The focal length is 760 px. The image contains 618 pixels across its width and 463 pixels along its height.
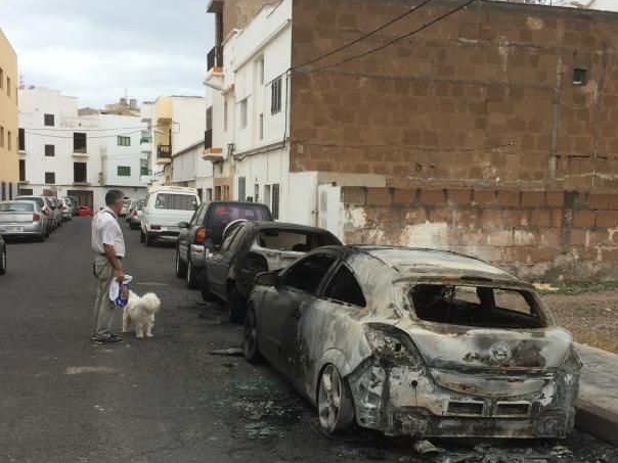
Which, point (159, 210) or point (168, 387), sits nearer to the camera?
point (168, 387)

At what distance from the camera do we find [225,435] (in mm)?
5449

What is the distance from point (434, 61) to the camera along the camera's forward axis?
20152mm

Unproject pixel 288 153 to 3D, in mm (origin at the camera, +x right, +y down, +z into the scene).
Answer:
(-565, -2091, 20669)

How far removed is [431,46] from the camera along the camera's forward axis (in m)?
20.2

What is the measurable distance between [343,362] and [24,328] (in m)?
5.63

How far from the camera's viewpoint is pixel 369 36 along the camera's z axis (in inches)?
787

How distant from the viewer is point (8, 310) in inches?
432

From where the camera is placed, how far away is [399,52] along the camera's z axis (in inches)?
788

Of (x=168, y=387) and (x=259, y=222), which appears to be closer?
(x=168, y=387)

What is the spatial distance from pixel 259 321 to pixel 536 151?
15061 mm

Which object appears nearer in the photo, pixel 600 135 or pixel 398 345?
pixel 398 345

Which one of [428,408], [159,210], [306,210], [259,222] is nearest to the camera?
[428,408]

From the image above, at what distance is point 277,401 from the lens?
253 inches

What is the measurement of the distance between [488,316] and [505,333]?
3.54 feet

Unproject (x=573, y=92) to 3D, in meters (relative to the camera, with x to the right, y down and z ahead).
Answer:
(7.20, -3.77, 20.86)

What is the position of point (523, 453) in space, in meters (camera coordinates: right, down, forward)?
(1.52, 1.58, 5.31)

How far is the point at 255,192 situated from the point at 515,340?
2235 cm

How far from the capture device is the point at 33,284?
555 inches

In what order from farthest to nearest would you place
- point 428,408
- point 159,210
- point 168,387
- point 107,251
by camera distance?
point 159,210, point 107,251, point 168,387, point 428,408

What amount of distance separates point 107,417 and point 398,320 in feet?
7.86

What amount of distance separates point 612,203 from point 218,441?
38.9 ft

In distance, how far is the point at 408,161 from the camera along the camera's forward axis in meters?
20.2
